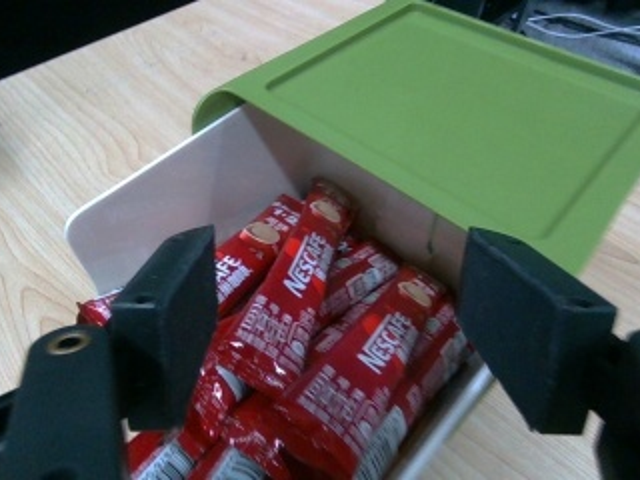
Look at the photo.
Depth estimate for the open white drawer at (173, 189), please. 0.173 m.
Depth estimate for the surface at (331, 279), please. 0.185 m.
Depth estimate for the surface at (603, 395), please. 0.070 m.
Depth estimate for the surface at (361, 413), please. 0.119 m.
